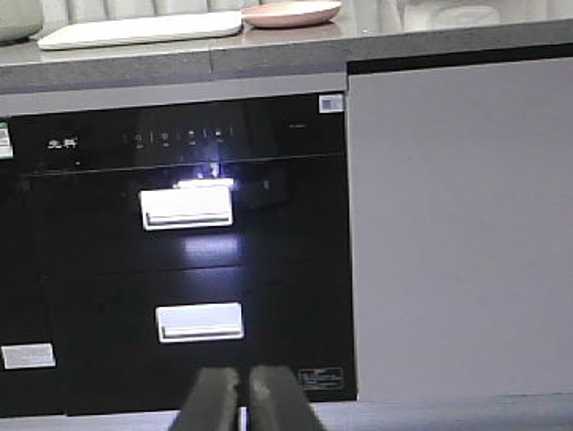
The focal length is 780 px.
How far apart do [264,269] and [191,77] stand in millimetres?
383

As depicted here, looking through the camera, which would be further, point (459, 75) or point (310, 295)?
point (310, 295)

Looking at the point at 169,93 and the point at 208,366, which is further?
the point at 208,366

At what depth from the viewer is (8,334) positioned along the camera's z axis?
1.515m

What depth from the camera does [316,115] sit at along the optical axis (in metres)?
1.365

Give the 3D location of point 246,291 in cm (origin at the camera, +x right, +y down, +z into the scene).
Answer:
(-7.5, 14.5, 149.0)

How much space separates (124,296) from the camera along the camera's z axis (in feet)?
4.892

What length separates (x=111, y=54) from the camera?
1341 millimetres

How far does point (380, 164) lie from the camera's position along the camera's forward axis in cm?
139.5

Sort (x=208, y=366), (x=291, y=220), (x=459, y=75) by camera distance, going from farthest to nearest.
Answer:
(x=208, y=366) > (x=291, y=220) > (x=459, y=75)

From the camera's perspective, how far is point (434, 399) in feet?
5.199

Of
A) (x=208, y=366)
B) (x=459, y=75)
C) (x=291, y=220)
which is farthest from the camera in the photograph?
(x=208, y=366)

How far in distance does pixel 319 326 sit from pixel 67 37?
2.388 feet

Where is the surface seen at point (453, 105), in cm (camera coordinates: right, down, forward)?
(28.0, -18.5, 135.6)

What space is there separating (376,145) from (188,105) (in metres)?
0.334

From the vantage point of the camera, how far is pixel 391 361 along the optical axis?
1.549 m

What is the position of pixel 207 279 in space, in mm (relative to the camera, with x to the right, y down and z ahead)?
(-150, 121, 1479)

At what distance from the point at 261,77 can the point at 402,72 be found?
23.6cm

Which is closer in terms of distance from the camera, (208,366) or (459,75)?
(459,75)

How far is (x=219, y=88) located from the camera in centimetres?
134.6

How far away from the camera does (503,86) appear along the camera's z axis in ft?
4.410

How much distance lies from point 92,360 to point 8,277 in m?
0.233

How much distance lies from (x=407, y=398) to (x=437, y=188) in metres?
0.446
